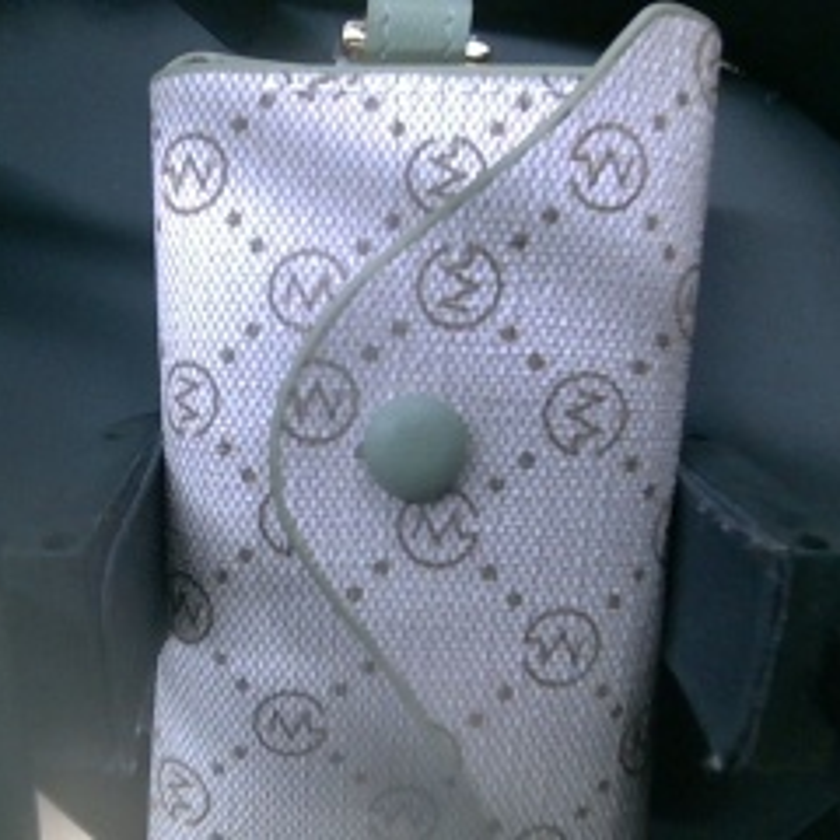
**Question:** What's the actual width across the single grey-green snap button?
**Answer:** 11 mm

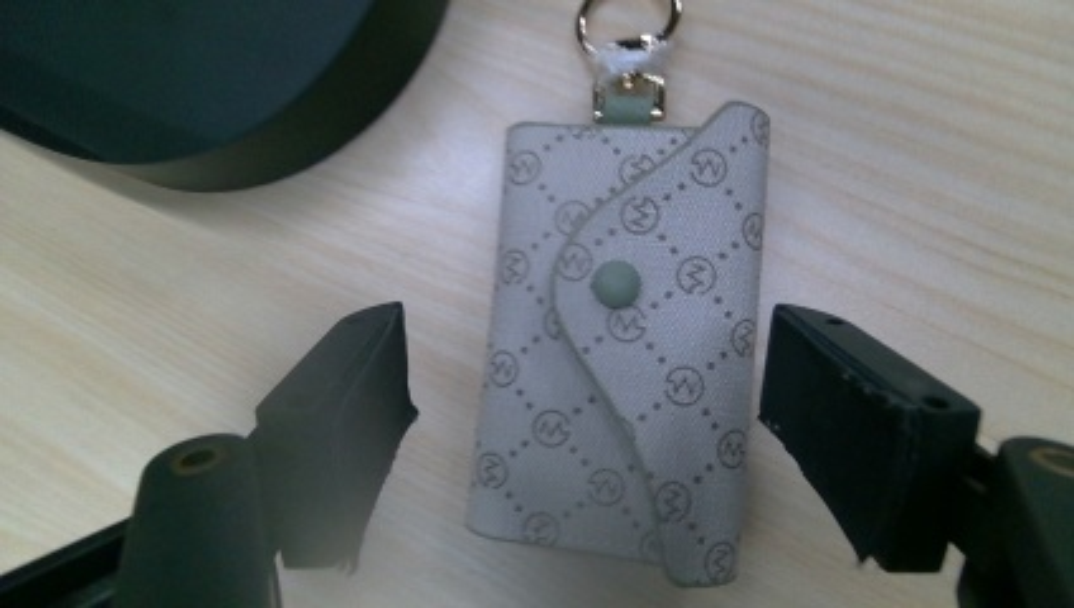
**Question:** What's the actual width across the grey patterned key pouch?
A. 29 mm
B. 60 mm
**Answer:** B

